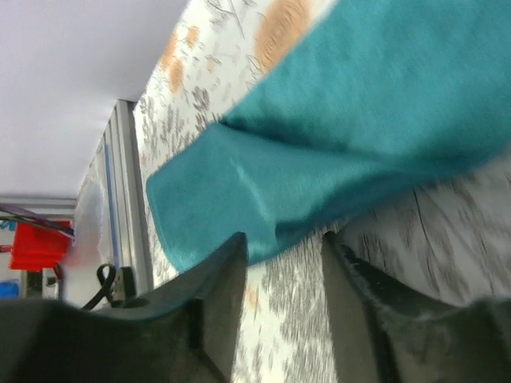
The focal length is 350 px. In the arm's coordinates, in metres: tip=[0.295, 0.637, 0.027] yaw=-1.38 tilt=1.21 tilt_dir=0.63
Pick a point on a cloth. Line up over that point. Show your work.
Cloth: at (473, 59)
Spot straight below the gripper: (284, 237)
Error right in the picture ≈ 0.079 m
Error up in the picture ≈ 0.050 m
Picture right, in the arm's axes = (cos(yaw), sin(yaw)) = (cos(-1.38), sin(-1.38)) = (0.190, -0.982)
Picture up, in the arm's axes = (-sin(yaw), cos(yaw)) = (0.982, 0.190)
Move = error right × picture right + error up × picture up = 0.079 × (0.190, -0.982) + 0.050 × (0.982, 0.190) = (0.064, -0.068) m
Goal = tip + move = (0.295, 0.637) + (0.064, -0.068) = (0.359, 0.569) m
Distance to move = √(0.064² + (-0.068)²) = 0.093 m
Already lined up (within 0.02 m)? 0.093 ≥ 0.02, so no
